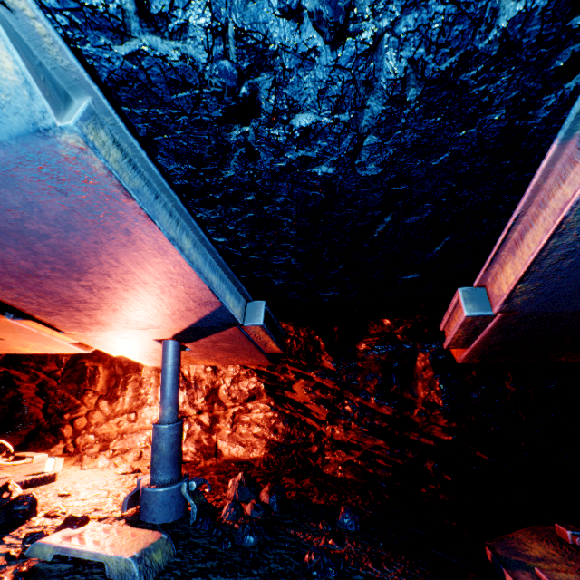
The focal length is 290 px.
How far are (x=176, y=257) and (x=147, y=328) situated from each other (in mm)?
1120

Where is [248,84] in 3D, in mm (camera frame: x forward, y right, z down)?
(1125, -160, -796)

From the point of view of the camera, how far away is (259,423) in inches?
181

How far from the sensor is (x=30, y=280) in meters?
1.85

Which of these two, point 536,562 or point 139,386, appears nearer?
point 536,562

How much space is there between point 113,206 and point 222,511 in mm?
2591

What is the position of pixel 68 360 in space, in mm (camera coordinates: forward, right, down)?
(5746, -4390, 1392)

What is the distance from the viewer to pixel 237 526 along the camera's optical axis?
227 cm

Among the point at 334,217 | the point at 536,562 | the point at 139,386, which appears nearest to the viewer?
the point at 334,217

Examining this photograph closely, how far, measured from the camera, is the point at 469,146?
1238 mm

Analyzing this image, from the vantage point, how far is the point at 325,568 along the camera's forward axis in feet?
5.85

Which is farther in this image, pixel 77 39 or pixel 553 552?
pixel 553 552

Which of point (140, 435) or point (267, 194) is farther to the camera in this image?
point (140, 435)

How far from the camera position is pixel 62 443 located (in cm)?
480

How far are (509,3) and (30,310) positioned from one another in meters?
3.17

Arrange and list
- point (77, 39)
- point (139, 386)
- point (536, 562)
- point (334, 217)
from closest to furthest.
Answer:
1. point (77, 39)
2. point (334, 217)
3. point (536, 562)
4. point (139, 386)

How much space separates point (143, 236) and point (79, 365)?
5498 millimetres

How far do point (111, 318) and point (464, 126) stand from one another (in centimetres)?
252

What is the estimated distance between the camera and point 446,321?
92.3 inches

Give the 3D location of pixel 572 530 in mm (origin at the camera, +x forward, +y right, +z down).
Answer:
(2270, 2209, 1883)

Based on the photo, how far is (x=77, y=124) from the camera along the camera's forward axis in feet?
3.21

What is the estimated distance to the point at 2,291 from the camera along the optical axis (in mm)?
2002

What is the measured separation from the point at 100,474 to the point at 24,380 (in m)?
3.82
